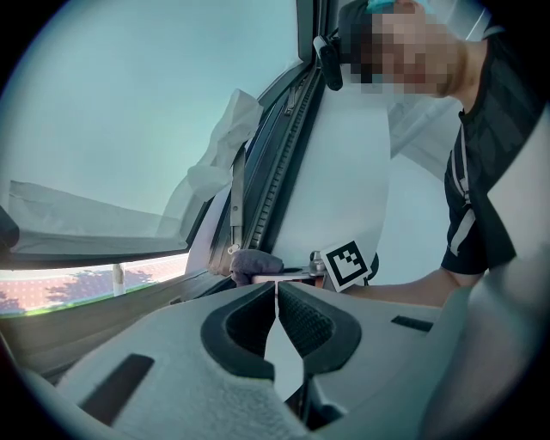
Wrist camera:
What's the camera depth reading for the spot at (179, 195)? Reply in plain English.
It's roughly 9.3 inches from the lens.
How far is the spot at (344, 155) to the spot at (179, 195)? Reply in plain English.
I'd say 16.5 inches.
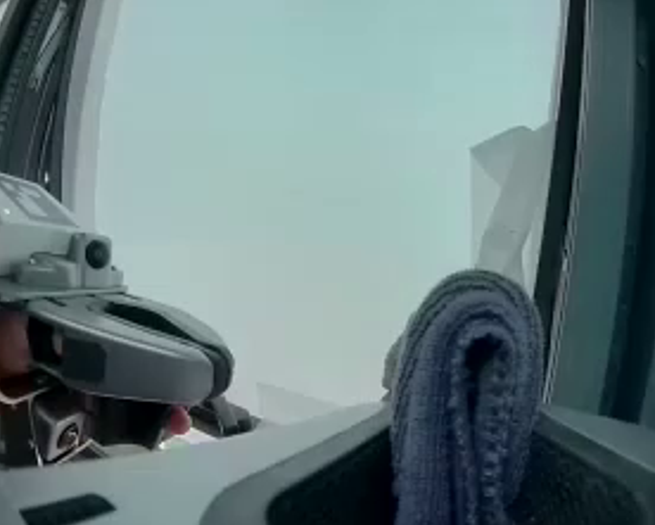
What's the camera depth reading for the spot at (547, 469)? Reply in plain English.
It's roughly 2.9 inches from the lens.
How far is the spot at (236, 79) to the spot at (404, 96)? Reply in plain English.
I'd say 8.9 inches.
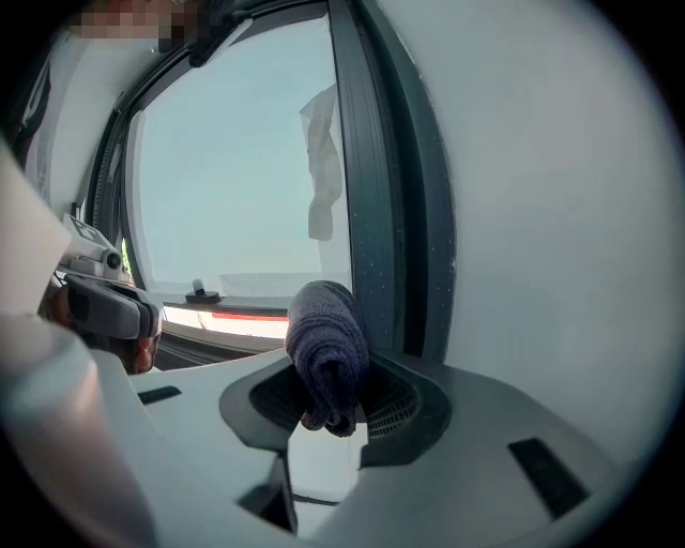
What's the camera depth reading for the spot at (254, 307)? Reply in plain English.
It's roughly 12.4 inches from the lens.
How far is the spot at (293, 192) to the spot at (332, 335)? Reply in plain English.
I'd say 11.4 inches.
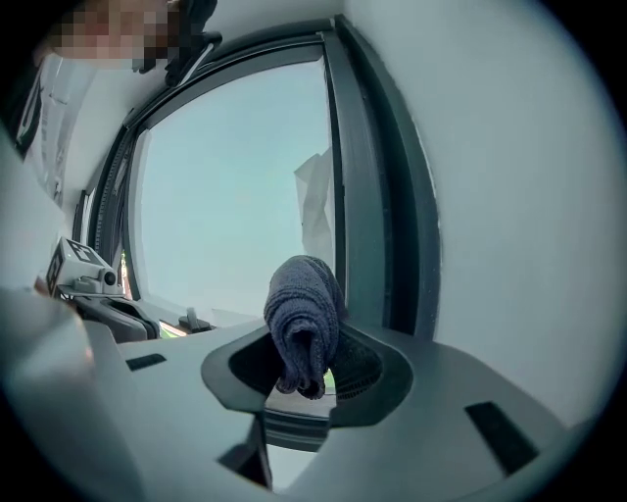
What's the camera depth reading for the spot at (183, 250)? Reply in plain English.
It's roughly 13.2 inches from the lens.
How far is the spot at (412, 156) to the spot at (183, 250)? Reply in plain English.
I'd say 19.9 inches.
